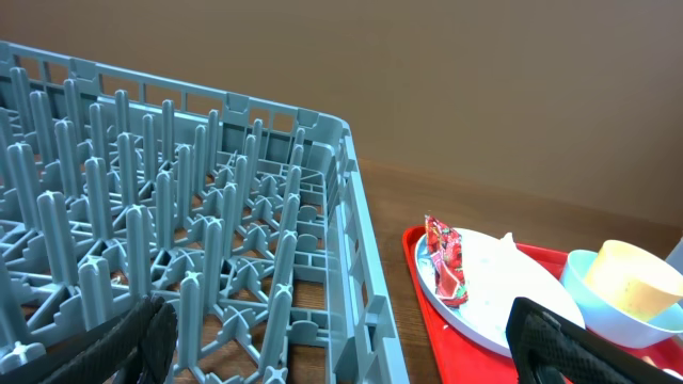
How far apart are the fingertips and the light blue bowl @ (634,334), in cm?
40.2
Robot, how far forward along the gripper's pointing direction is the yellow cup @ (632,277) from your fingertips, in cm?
19.3
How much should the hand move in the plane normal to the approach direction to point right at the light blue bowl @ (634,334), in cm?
right 29.5 and down 20.8
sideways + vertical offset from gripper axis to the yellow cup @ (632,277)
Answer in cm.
right 28.3 and down 14.8
